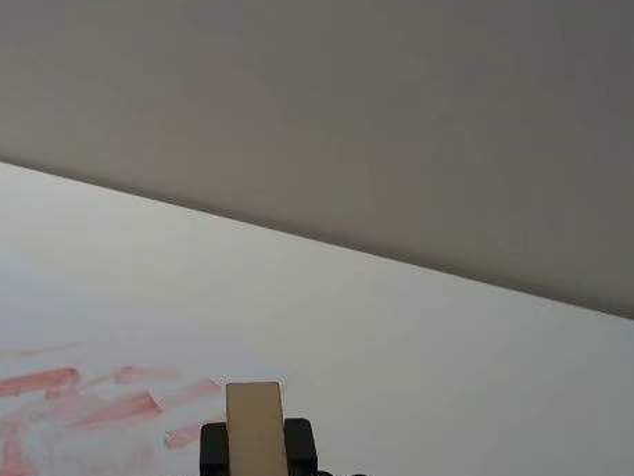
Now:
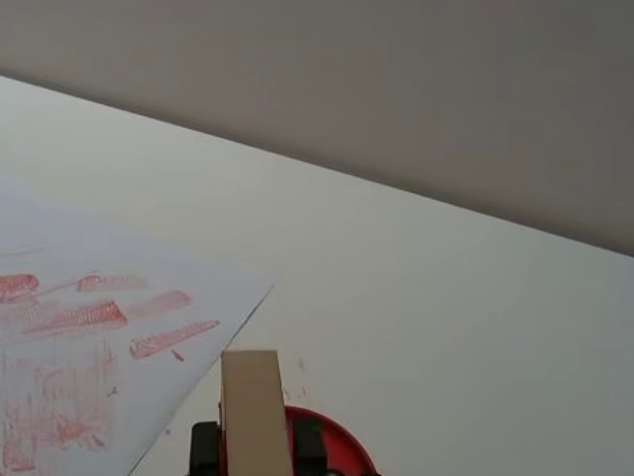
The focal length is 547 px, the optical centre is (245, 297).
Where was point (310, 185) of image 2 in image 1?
[327, 265]
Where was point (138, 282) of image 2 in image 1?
[170, 372]
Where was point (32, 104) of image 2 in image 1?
[68, 197]
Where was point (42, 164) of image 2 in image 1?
[79, 257]
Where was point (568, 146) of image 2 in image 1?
[572, 220]
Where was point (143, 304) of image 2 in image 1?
[175, 394]
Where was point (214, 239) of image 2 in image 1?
[239, 325]
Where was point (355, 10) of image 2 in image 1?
[361, 106]
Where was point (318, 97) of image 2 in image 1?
[331, 183]
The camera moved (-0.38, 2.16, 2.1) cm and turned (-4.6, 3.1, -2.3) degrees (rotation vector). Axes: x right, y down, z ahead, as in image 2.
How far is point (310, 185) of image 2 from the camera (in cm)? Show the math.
In image 1: (327, 265)
Lens distortion: small
With the camera's turn undone = (327, 265) rotated by (4.6, -3.1, 2.3) degrees = (300, 224)
Parallax in y = 224 - 185 = 39 px
Pixels from centre = 224 - 297 = -73 px
Depth = (focal length × move down - pixels from centre × move ahead) / parallax = (547 × 2.16 - (-73) × 2.1) / 39 = (1181.52 - (-153.3)) / 39 = 1334.82 / 39 = 34.2 cm
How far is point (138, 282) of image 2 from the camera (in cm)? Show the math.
In image 1: (170, 372)
Lens distortion: small
With the camera's turn undone = (170, 372) rotated by (4.6, -3.1, 2.3) degrees = (138, 324)
Parallax in y = 324 - 282 = 42 px
Pixels from centre = 324 - 297 = 27 px
Depth = (focal length × move down - pixels from centre × move ahead) / parallax = (547 × 2.16 - 27 × 2.1) / 42 = (1181.52 - 56.7) / 42 = 1124.82 / 42 = 26.8 cm
